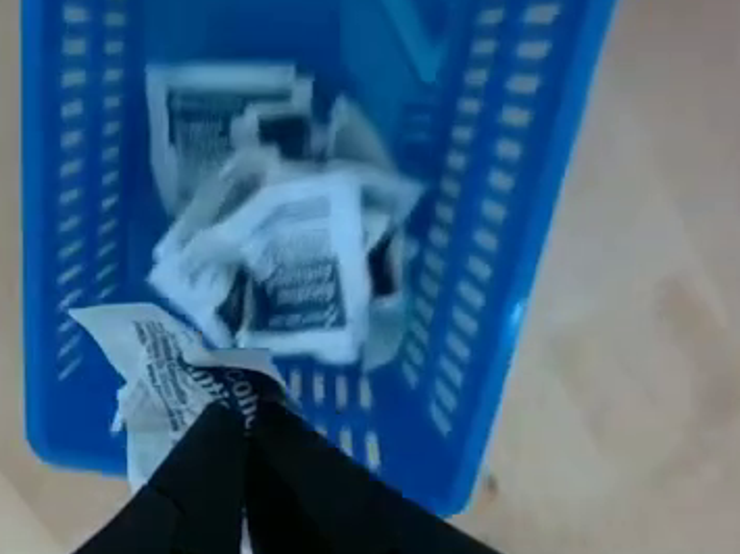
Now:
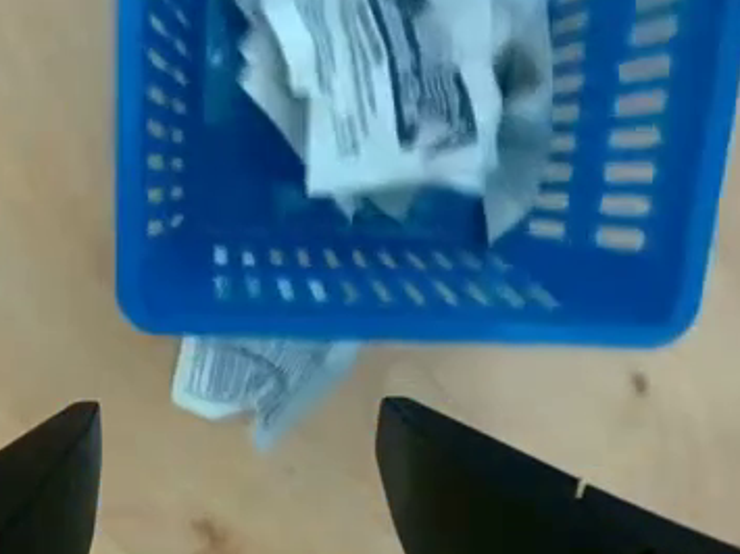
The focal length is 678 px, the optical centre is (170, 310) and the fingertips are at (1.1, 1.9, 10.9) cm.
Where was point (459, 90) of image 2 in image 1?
[331, 285]
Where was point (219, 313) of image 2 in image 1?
[110, 452]
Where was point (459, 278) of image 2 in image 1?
[339, 418]
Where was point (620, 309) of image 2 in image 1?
[427, 474]
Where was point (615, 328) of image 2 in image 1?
[423, 485]
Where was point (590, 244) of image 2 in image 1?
[427, 412]
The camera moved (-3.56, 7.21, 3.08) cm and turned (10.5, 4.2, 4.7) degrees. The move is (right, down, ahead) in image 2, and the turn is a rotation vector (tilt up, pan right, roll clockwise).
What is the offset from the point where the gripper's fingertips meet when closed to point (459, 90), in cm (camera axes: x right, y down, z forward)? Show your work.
Match in image 1: (331, 285)
Lens distortion: small
With the camera's turn undone = (331, 285) rotated by (-10.5, -4.2, -4.7) degrees = (283, 398)
Shift in y = 398 − 90 = 308 px
Pixels from centre = 398 − 310 = 88 px
Depth = (focal length × move down − pixels from centre × move ahead) ÷ shift = (678 × 7.21 − 88 × 3.08) ÷ 308 = (4888.38 − 271.04) ÷ 308 = 4617.34 ÷ 308 = 15.0 cm
Right of the camera = (x − centre x) × depth ÷ focal length = (459 − 170) × 15.0 ÷ 678 = 6.4 cm
Down from the camera = (y − centre y) × depth ÷ focal length = (90 − 310) × 15.0 ÷ 678 = -4.9 cm
From the fingertips = (right, down, depth) − fingertips = (6.4, -4.9, 15.0) − (1.1, 1.9, 10.9) = (5.3, -6.8, 4.1) cm
Between the fingers? no
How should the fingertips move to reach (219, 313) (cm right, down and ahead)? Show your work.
Match in image 1: (110, 452)
Lens distortion: small
With the camera's turn undone = (110, 452) rotated by (-10.5, -4.2, -4.7) degrees = (72, 597)
Shift in y = 597 − 313 = 284 px
Pixels from centre = 597 − 310 = 287 px
Depth = (focal length × move down − pixels from centre × move ahead) ÷ shift = (678 × 7.21 − 287 × 3.08) ÷ 284 = (4888.38 − 883.96) ÷ 284 = 4004.42 ÷ 284 = 14.1 cm
Right of the camera = (x − centre x) × depth ÷ focal length = (219 − 170) × 14.1 ÷ 678 = 1.0 cm
Down from the camera = (y − centre y) × depth ÷ focal length = (313 − 310) × 14.1 ÷ 678 = 0.1 cm
From the fingertips = (right, down, depth) − fingertips = (1.0, 0.1, 14.1) − (1.1, 1.9, 10.9) = (-0.1, -1.8, 3.2) cm
Between the fingers? no
